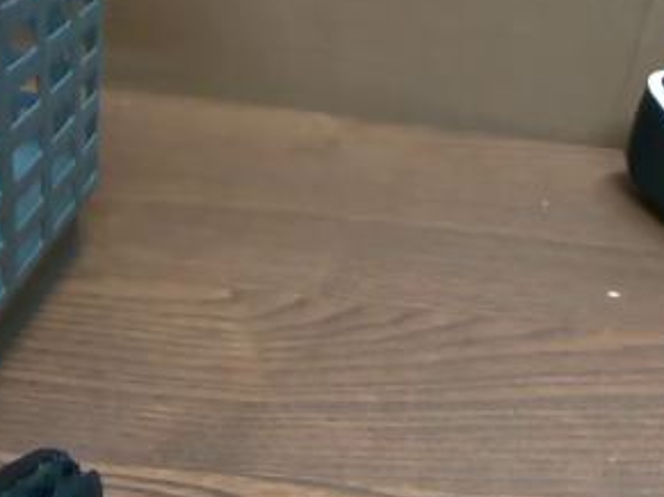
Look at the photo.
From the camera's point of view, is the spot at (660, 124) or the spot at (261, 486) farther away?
the spot at (660, 124)
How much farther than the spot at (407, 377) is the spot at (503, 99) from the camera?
It's 24.2 cm deeper.
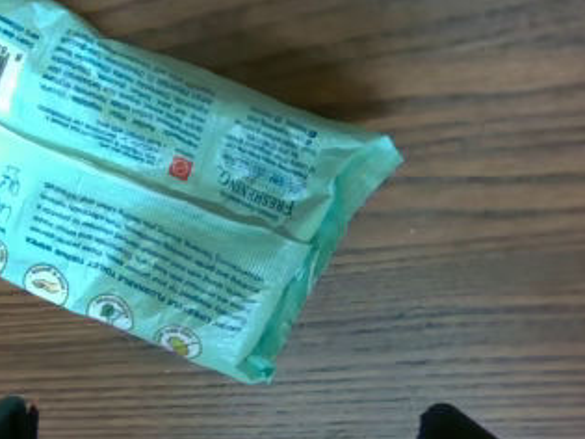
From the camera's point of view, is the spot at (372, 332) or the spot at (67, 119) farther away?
the spot at (372, 332)
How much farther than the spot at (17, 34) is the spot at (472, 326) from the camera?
It's 4.4 cm deeper.
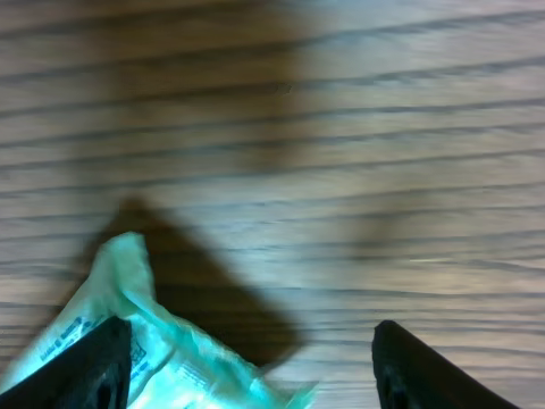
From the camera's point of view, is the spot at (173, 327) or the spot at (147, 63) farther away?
the spot at (173, 327)
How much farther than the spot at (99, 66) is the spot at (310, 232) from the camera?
It's 2.3 cm deeper.
